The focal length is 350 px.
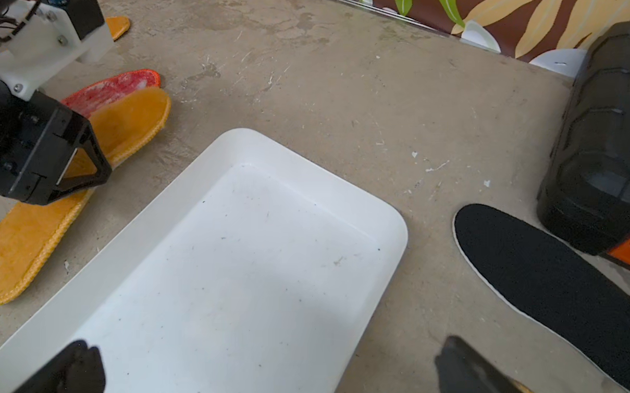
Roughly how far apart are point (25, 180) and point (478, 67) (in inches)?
20.15

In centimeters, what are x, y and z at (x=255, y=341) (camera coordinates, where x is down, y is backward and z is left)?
(9.9, -26.7, 4.6)

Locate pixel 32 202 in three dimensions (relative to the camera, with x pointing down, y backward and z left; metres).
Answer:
(0.005, -0.211, 0.190)

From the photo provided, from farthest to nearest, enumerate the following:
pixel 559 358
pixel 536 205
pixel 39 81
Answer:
pixel 536 205 > pixel 559 358 > pixel 39 81

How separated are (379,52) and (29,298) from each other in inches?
18.57

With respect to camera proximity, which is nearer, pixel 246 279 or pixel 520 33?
pixel 246 279

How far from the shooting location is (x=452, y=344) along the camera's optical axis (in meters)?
0.100

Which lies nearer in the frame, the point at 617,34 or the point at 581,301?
the point at 581,301

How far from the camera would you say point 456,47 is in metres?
0.509

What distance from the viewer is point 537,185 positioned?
0.387 metres

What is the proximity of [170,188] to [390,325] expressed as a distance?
203mm

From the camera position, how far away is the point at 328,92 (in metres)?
0.434

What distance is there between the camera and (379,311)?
0.297 meters

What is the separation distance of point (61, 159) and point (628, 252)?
42.7 centimetres

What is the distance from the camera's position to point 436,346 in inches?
11.40

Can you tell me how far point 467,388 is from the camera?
8.9cm

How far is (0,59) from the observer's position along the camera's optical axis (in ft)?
0.658

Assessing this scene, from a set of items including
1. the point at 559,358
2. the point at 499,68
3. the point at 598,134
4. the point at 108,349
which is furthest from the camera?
the point at 499,68

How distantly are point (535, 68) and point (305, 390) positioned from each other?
47.0 cm

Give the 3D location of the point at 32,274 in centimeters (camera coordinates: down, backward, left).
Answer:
(5.8, -25.4, 22.4)

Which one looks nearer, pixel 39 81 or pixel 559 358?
pixel 39 81

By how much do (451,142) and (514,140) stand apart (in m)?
0.069

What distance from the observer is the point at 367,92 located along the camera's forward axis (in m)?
0.442
